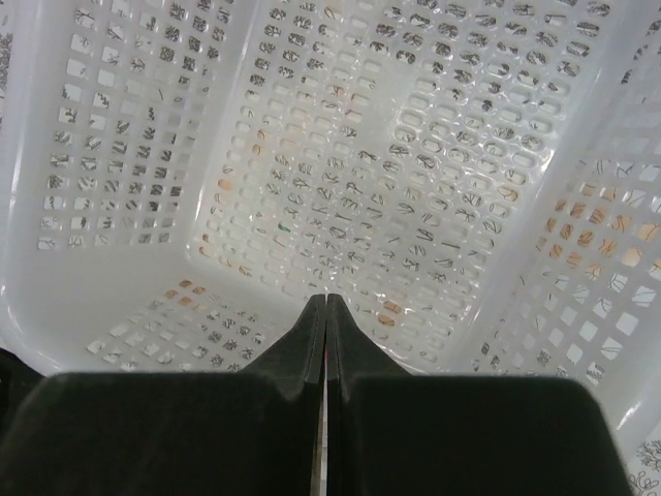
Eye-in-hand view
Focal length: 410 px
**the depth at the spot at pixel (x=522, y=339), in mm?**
213

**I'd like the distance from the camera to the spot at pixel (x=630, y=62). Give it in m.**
0.194

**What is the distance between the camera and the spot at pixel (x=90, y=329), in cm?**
20.5

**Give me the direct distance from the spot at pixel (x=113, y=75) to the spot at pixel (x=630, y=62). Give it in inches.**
9.8

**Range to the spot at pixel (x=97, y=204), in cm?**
21.1

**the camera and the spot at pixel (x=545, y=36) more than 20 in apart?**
no

